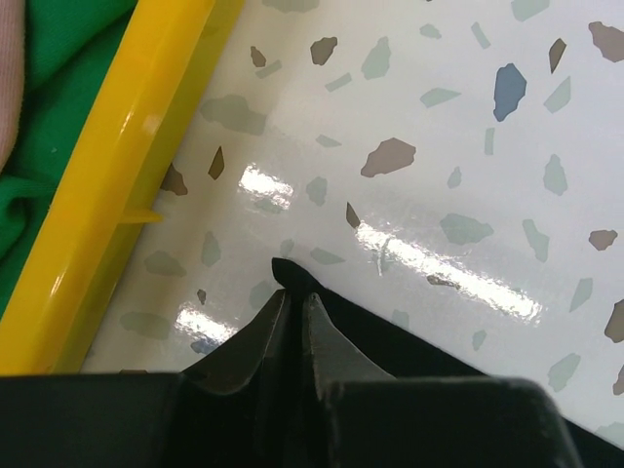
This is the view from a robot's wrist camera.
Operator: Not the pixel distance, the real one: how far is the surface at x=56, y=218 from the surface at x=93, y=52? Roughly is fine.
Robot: 0.06 m
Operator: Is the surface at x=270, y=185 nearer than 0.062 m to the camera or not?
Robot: No
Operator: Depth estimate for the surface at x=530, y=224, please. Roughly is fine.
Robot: 0.15 m
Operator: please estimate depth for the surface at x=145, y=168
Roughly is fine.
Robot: 0.13 m
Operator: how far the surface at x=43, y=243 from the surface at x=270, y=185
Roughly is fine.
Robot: 0.08 m
